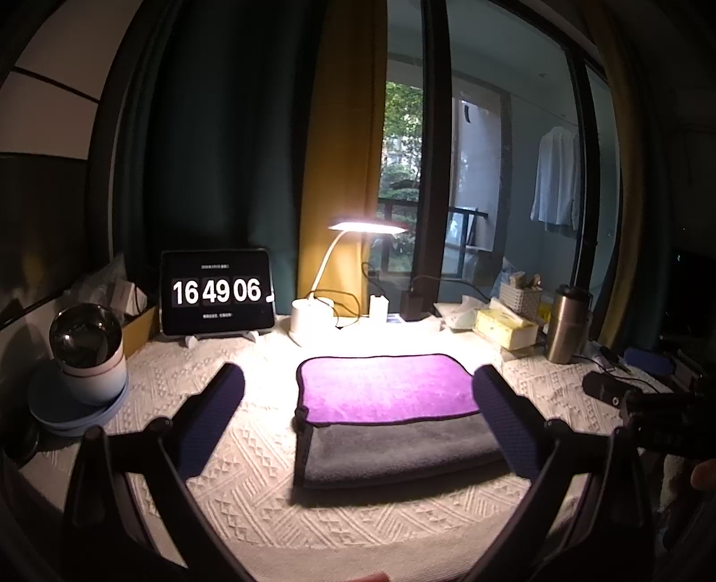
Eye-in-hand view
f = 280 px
1. Depth to the white textured tablecloth at 251,451, please.
0.260 m
2. Based on this photo, what's the distance between the white textured tablecloth at 251,451 and the towel at 389,394?
0.221 m
3. Let me check the distance from the spot at 463,310 to the spot at 174,216.
0.736 m
4. depth of the towel at 389,394
0.396 m
5. hey which is further back, the spot at 545,281 or the spot at 461,227
The spot at 461,227
6. Distance between the spot at 143,254 and the spot at 240,145 please
0.341 m
